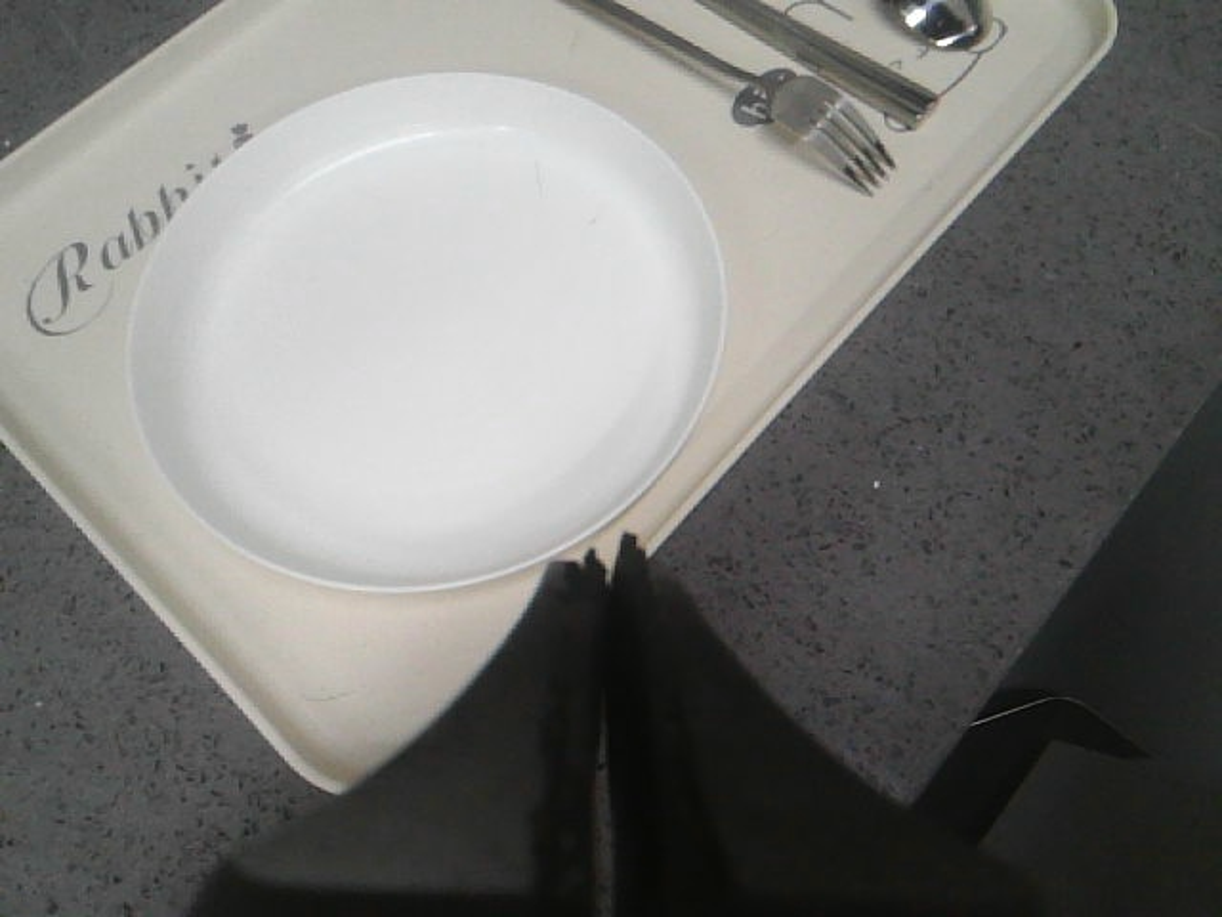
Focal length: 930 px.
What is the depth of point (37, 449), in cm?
29.3
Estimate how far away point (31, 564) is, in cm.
28.2
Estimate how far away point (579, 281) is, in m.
0.31
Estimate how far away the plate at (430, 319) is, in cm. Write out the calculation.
Actual size ≈ 18.3 cm
Opposite edges: (132, 391), (722, 273)
Apparent size = √((722 - 132)² + (391 - 273)²) = 602 px
Distance from the camera = focal length × actual size / apparent size = 930 × 18.3 / 602 = 28.3 cm
